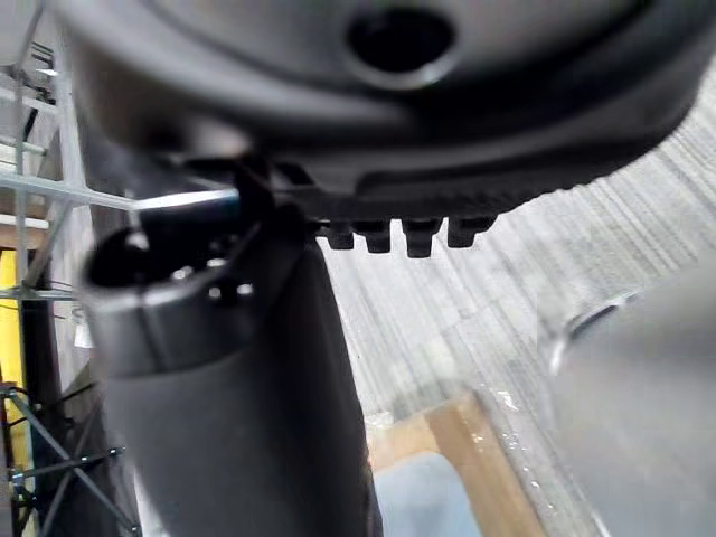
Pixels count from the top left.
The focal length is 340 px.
What is the true 3D distance from pixel <350, 434> to pixel <340, 396>? No need to be exact.
0.01 m
For the log: distance between pixel <123, 50> and pixel <436, 516>?
(A) 0.51 m
(B) 0.86 m
A
I'd like the distance from the camera to pixel <123, 50>.
(A) 0.01 m
(B) 0.04 m
(C) 0.10 m
(D) 0.02 m
B
distance from pixel <355, 298> to pixel <318, 476>?
(A) 1.41 m
(B) 2.54 m
(C) 0.79 m
C
Quick one: how much further out is pixel <355, 298> than pixel <436, 516>?
(A) 0.23 m
(B) 0.43 m
(C) 0.79 m
B
